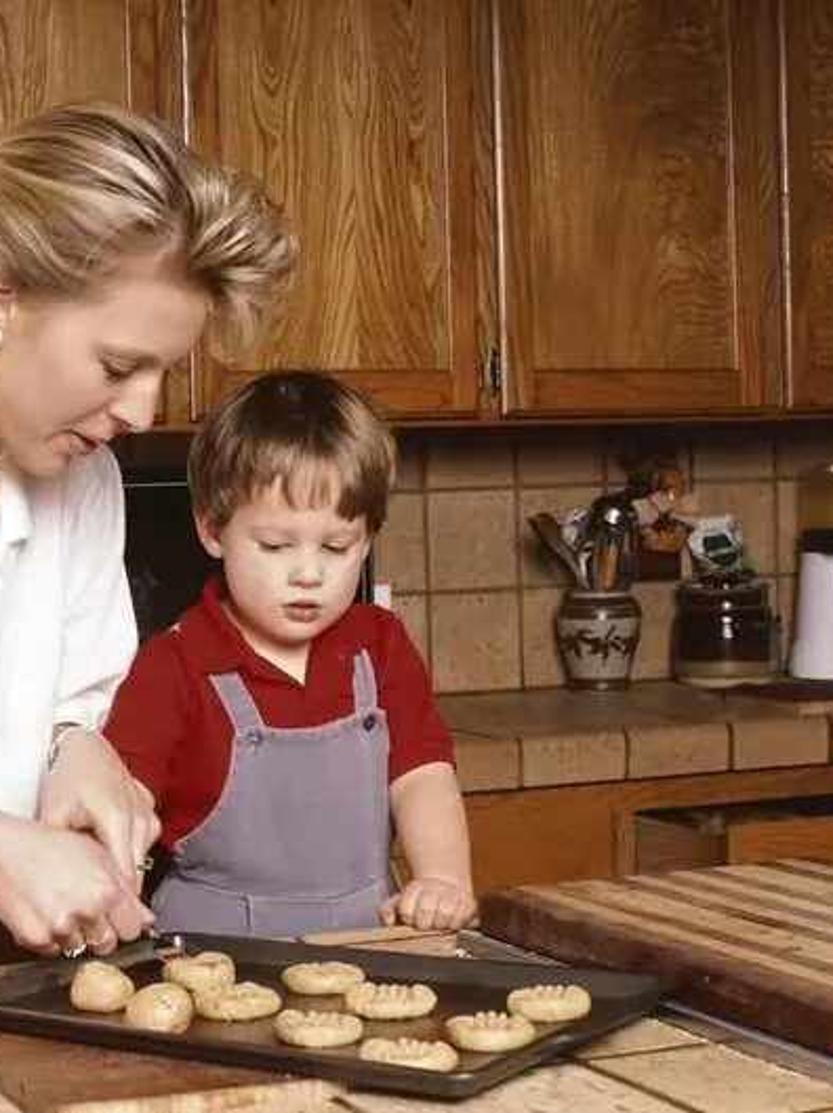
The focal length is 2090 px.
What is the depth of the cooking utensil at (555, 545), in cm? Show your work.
Edge pixels: (529, 517), (588, 588)
Real size: about 14.9 cm
Apparent size = sqrt((588 - 529)^2 + (588 - 517)^2) = 92 px
Depth = focal length * real size / apparent size = 2090 * 14.9 / 92 = 338.5 cm
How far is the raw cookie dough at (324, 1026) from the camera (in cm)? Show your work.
Edge pixels: (273, 1027), (363, 1032)
Real size: about 4.8 cm
Apparent size = sqrt((363 - 273)^2 + (1032 - 1027)^2) = 90 px
Depth = focal length * real size / apparent size = 2090 * 4.8 / 90 = 111.5 cm
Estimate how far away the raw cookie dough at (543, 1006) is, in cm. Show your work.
Edge pixels: (506, 1004), (591, 1004)
Real size: about 4.7 cm
Apparent size = 591 - 506 = 85 px
Depth = focal length * real size / apparent size = 2090 * 4.7 / 85 = 115.6 cm
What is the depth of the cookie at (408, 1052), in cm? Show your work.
Edge pixels: (358, 1048), (459, 1058)
Real size: about 5.2 cm
Apparent size = sqrt((459 - 358)^2 + (1058 - 1048)^2) = 101 px
Depth = focal length * real size / apparent size = 2090 * 5.2 / 101 = 107.6 cm
